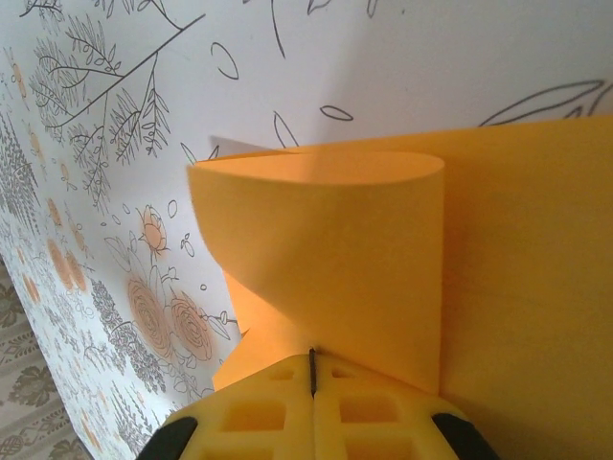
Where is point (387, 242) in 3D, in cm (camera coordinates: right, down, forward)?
(1.3, 0.2, 6.4)

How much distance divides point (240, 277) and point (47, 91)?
0.145 meters

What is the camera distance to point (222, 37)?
0.264 feet

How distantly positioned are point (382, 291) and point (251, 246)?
36 mm

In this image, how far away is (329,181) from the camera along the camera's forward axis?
68 mm

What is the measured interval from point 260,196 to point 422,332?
4.3 cm

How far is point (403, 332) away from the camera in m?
0.070

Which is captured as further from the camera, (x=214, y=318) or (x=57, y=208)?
(x=57, y=208)

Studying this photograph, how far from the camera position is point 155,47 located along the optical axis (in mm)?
99

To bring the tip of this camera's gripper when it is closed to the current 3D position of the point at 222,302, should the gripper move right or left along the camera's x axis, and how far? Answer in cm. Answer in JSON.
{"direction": "left", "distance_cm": 2.8}

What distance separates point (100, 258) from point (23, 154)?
111mm

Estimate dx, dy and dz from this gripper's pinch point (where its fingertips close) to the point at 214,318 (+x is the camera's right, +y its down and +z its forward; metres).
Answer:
(-0.033, -0.006, 0.032)

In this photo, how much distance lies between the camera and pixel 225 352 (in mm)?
128

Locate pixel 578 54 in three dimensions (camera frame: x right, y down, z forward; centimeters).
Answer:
(3.1, -2.0, 4.2)

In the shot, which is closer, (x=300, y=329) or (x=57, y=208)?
(x=300, y=329)

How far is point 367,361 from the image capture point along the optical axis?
80 millimetres

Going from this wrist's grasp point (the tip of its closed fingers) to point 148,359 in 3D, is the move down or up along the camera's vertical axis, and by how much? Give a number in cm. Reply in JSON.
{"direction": "down", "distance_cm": 3.2}

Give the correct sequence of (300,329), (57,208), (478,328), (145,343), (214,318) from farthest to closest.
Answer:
(57,208) → (145,343) → (214,318) → (300,329) → (478,328)

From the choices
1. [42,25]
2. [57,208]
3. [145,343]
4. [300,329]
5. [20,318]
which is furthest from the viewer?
[20,318]

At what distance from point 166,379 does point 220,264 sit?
0.110m

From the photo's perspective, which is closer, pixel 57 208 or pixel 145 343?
pixel 145 343

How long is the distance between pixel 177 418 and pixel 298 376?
0.025 metres

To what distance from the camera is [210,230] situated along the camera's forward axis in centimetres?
10.4

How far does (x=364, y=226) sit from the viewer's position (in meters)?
0.065

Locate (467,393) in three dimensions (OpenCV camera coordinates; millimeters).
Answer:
(28, 29, 66)

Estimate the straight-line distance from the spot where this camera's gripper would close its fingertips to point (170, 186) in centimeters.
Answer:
7.1

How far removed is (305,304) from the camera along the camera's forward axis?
0.274 ft
